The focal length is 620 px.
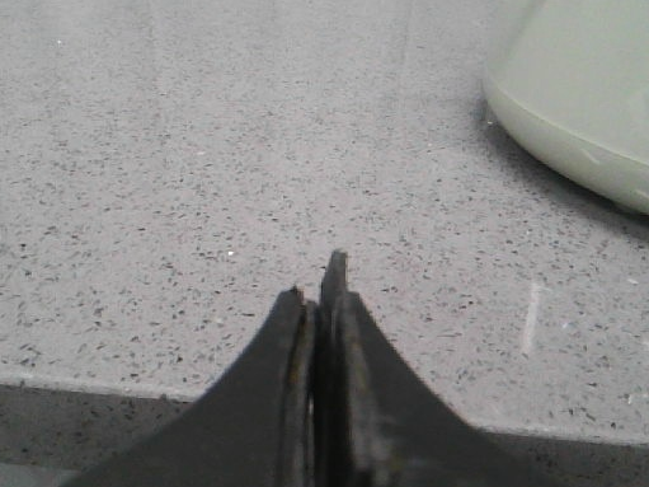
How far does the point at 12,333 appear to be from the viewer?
198mm

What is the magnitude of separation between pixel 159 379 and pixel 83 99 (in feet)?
0.73

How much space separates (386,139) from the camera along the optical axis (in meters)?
0.34

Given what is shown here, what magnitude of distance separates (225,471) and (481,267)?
0.20 m

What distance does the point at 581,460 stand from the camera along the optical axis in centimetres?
18.6

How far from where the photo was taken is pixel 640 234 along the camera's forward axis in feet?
0.92

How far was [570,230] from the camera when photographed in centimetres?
27.7

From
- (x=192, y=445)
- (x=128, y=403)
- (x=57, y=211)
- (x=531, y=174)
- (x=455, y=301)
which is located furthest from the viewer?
(x=531, y=174)

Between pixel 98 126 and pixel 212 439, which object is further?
pixel 98 126

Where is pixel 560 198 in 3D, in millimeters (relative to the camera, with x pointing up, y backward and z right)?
(22, -301, 114)

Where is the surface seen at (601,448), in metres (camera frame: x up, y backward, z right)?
(-0.058, -0.184, 0.079)

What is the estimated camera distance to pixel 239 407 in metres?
0.08

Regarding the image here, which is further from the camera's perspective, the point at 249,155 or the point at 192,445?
the point at 249,155

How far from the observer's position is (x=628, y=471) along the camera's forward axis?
18.8 centimetres

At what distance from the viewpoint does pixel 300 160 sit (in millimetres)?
312

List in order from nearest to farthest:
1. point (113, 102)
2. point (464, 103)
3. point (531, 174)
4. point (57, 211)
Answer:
point (57, 211)
point (531, 174)
point (113, 102)
point (464, 103)

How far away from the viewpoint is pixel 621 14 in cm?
24.3

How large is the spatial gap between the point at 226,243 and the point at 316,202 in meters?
0.05

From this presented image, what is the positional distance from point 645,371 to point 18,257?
22.0cm

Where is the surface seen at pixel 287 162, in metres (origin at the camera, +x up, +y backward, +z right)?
(0.041, -0.310, -0.018)

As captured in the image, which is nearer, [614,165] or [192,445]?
[192,445]

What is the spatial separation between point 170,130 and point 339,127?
93 mm

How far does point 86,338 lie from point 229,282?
0.167 ft
